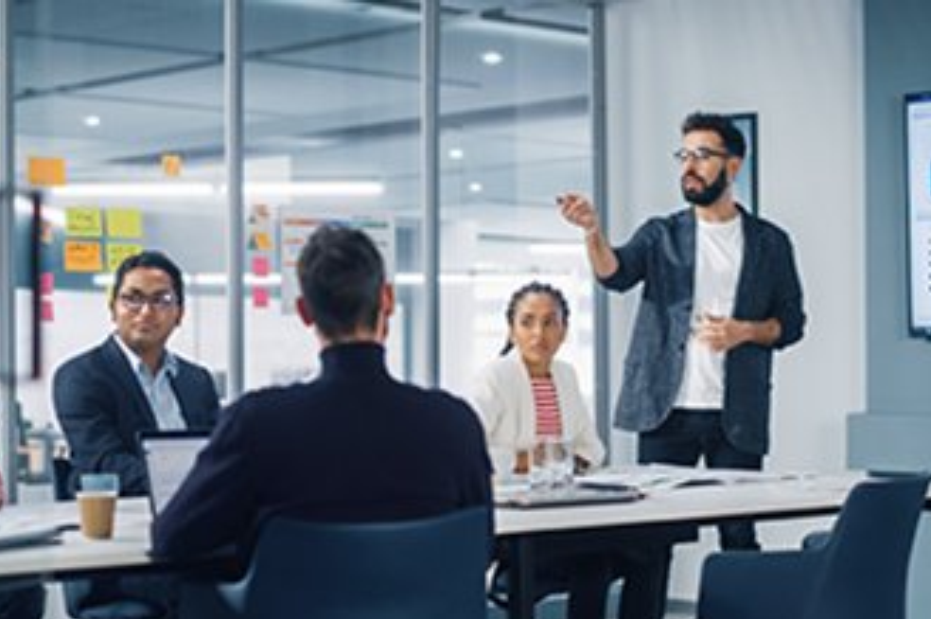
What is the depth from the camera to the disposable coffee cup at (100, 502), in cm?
244.1
